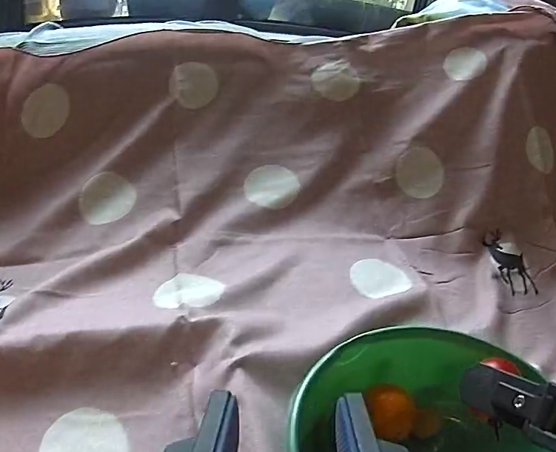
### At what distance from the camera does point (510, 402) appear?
137 millimeters or so.

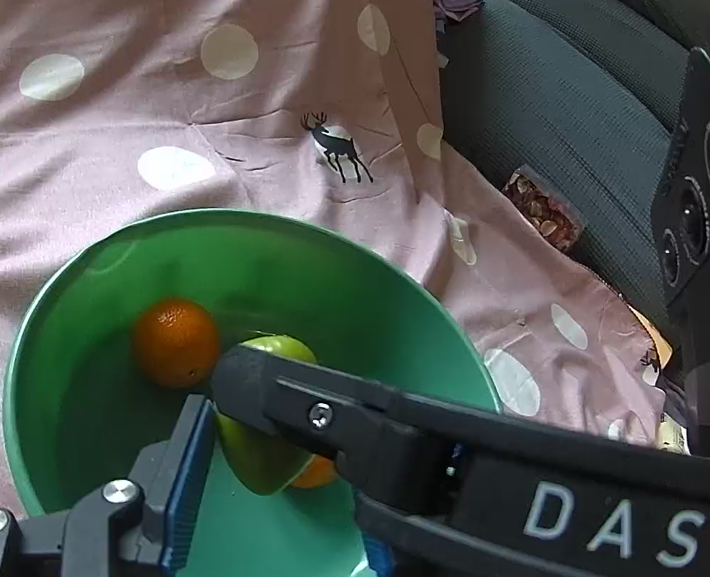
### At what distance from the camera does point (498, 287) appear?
479 millimeters or so.

